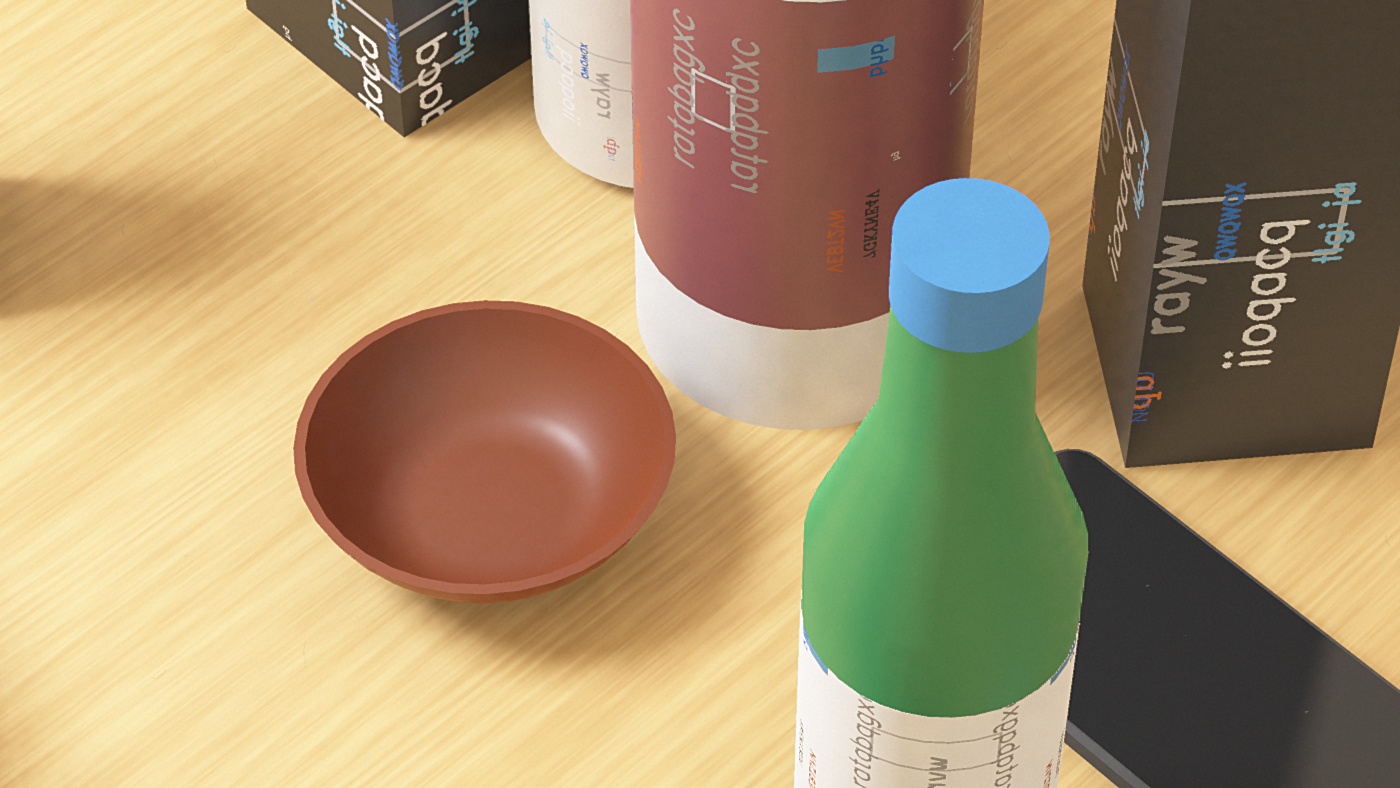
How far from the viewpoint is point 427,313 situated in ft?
3.100

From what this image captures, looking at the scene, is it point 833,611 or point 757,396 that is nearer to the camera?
point 833,611

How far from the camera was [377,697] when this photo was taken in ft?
2.951

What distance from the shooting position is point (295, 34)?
104.5 cm

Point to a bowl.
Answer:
(484, 450)

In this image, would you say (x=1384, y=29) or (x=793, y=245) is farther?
(x=793, y=245)

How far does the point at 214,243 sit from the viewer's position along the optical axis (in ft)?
3.282

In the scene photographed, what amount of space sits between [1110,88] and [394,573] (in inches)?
8.73

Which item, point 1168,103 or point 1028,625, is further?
point 1168,103

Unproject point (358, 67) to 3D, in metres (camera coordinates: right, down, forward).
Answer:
(-0.097, -0.093, 1.024)

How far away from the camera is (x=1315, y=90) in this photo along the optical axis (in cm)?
84.6

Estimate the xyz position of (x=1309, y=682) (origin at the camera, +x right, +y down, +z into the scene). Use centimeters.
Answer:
(15.1, 7.2, 89.2)

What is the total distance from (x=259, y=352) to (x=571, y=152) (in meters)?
0.106

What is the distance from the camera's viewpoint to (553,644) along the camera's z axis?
0.910 metres

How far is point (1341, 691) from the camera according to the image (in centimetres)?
89.0

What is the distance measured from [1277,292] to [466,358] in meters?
0.213

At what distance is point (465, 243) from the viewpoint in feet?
3.282

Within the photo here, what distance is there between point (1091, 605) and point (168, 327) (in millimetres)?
264
